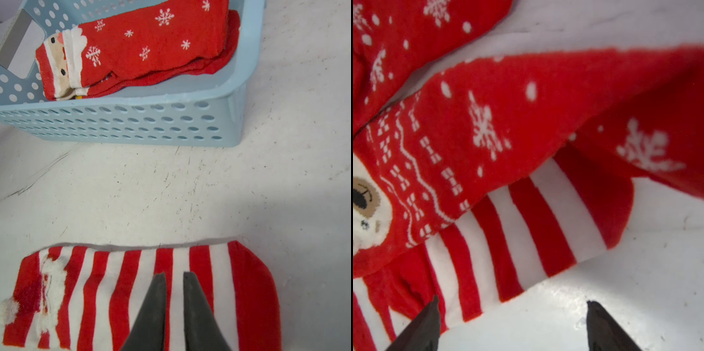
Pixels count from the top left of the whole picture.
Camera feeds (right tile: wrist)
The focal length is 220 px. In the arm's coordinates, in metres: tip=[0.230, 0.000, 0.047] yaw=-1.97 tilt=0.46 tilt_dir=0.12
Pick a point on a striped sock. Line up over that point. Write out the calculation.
Striped sock: pixel (513, 235)
Where the gripper would land: (523, 294)
Offset right in the picture ~ -0.005 m
Offset up in the picture ~ 0.027 m
Picture right, in the arm's axes = (cos(yaw), sin(yaw)) = (cos(-1.97), sin(-1.97)) = (-0.389, -0.921)
Picture up, in the arm's axes = (-sin(yaw), cos(yaw)) = (0.921, -0.389)
Move = offset right * picture right + offset up * picture up = -0.005 * (-0.389, -0.921) + 0.027 * (0.921, -0.389) = (0.027, -0.006) m
New position = tip + move = (0.230, 0.000) + (0.027, -0.006) = (0.257, -0.006) m
Length of the move = sqrt(0.027**2 + (-0.006)**2) = 0.028 m
Lined up before moving (within 0.02 m)? 0.028 >= 0.02, so no
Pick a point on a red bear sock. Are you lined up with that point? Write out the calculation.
Red bear sock: pixel (479, 135)
Where the gripper would land: (523, 294)
Offset right in the picture ~ -0.012 m
Offset up in the picture ~ 0.071 m
Picture right, in the arm's axes = (cos(yaw), sin(yaw)) = (cos(-1.97), sin(-1.97)) = (-0.389, -0.921)
Picture up, in the arm's axes = (-sin(yaw), cos(yaw)) = (0.921, -0.389)
Move = offset right * picture right + offset up * picture up = -0.012 * (-0.389, -0.921) + 0.071 * (0.921, -0.389) = (0.070, -0.017) m
New position = tip + move = (0.230, 0.000) + (0.070, -0.017) = (0.300, -0.017) m
Length of the move = sqrt(0.070**2 + (-0.017)**2) = 0.072 m
Lined up (within 0.02 m)? 0.072 >= 0.02, so no
